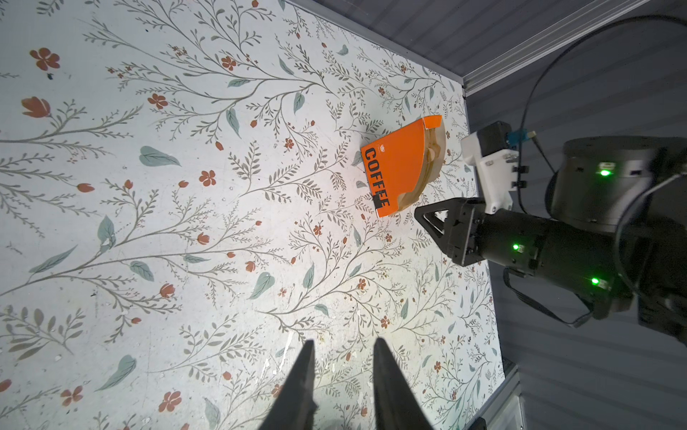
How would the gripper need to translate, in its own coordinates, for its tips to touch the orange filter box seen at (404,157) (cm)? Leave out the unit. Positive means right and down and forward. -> [9.0, -0.3, 27.7]
